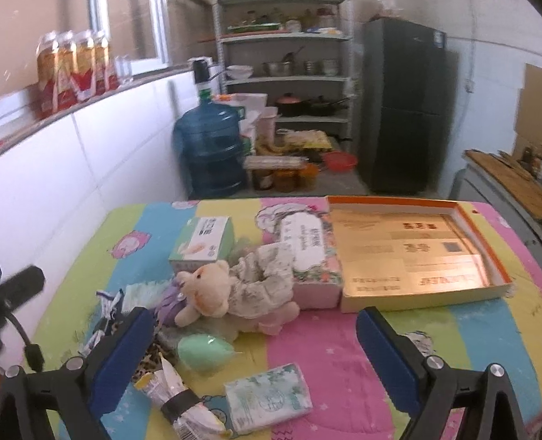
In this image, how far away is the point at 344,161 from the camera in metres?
1.29

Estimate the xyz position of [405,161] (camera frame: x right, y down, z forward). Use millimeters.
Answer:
(1131, -503, 1894)

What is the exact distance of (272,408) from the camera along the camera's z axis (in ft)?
0.63

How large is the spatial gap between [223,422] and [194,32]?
245.5 centimetres

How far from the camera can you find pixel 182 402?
0.625 feet

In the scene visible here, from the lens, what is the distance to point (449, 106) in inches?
62.86

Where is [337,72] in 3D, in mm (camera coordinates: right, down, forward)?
(596, -1291, 1913)

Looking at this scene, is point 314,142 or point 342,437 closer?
point 342,437

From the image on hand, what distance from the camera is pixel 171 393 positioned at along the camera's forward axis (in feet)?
0.64

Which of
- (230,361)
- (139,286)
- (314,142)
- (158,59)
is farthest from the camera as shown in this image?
(314,142)

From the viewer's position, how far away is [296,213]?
0.38 meters

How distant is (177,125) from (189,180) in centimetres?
28.3

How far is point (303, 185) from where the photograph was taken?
111.8cm

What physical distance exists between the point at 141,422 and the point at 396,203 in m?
0.53

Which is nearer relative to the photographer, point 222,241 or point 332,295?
point 332,295

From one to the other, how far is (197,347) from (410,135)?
2.11 metres

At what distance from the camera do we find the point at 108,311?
27.6 centimetres

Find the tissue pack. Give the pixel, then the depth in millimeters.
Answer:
[268, 396], 201 millimeters
